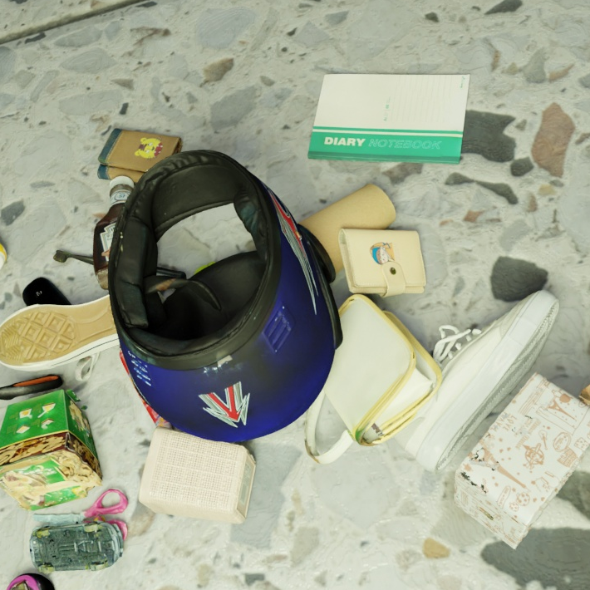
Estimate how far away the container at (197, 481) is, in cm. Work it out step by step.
Edge pixels: (143, 466), (252, 489)
True size parallel to the image plane ≈ 12.9 cm
Size in pixels = √((252 − 143)² + (489 − 466)²) = 111 px
Focal length ≈ 760 px
Depth = focal length × true size / size in pixels = 760 × 12.9 / 111 = 88.3 cm
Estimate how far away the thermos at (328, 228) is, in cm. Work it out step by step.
Edge pixels: (321, 245), (388, 196)
True size parallel to the image plane ≈ 10.7 cm
Size in pixels = √((388 − 321)² + (245 − 196)²) = 83 px
Depth = focal length × true size / size in pixels = 760 × 10.7 / 83 = 98.0 cm
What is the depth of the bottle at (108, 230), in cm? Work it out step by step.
Edge pixels: (128, 176), (99, 285)
True size parallel to the image plane ≈ 16.0 cm
Size in pixels = √((128 − 99)² + (285 − 176)²) = 113 px
Depth = focal length × true size / size in pixels = 760 × 16.0 / 113 = 107.6 cm
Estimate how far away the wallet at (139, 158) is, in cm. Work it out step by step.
Edge pixels: (105, 142), (180, 151)
True size parallel to the image plane ≈ 11.5 cm
Size in pixels = √((180 − 105)² + (151 − 142)²) = 76 px
Depth = focal length × true size / size in pixels = 760 × 11.5 / 76 = 115.0 cm
